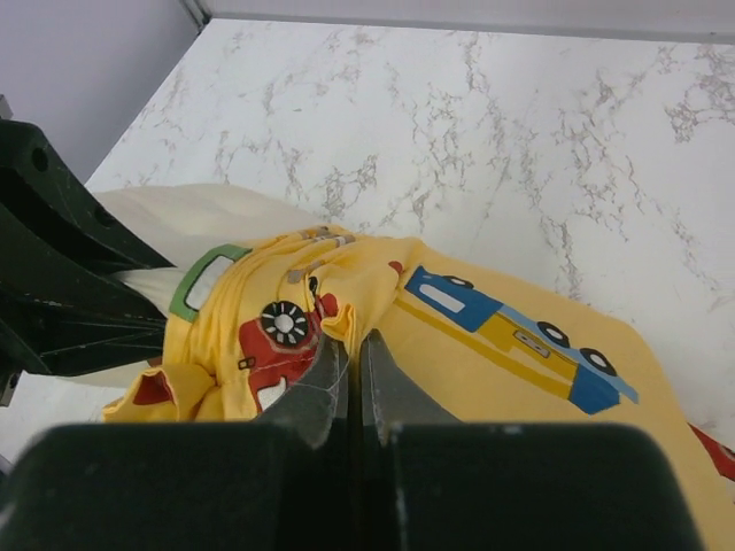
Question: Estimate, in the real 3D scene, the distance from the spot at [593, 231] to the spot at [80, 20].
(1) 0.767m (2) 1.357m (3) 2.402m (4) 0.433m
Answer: (1)

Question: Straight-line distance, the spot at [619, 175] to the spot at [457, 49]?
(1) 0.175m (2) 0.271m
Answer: (2)

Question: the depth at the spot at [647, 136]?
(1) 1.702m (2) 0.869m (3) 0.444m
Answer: (3)

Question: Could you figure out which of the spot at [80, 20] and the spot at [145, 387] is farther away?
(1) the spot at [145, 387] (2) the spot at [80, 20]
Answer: (2)

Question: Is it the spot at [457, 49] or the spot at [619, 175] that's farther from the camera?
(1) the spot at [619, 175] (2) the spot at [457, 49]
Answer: (2)

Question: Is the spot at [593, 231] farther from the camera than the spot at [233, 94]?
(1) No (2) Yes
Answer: (1)

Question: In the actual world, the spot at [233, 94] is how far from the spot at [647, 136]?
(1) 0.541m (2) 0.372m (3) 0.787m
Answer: (1)

